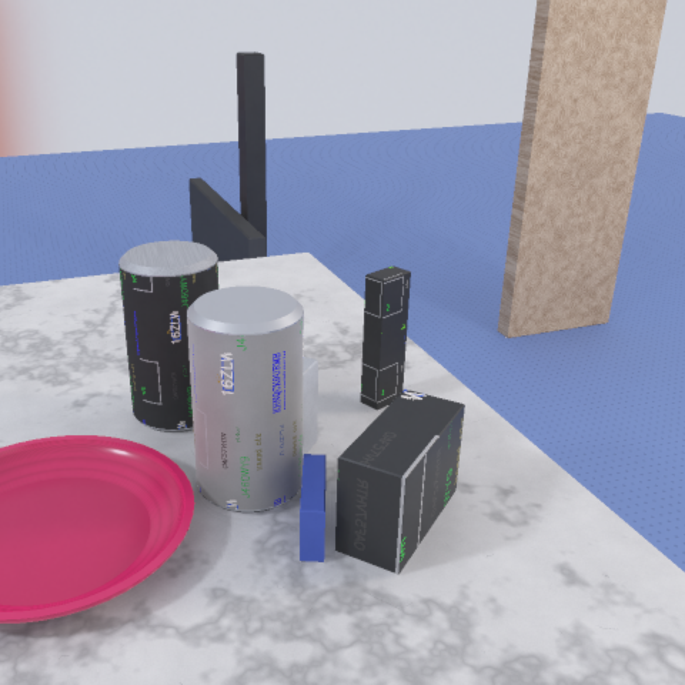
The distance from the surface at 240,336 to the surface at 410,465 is 110 millimeters.
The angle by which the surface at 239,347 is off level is 90°.
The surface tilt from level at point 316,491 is 1°.
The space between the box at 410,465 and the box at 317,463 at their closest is 6 millimeters.
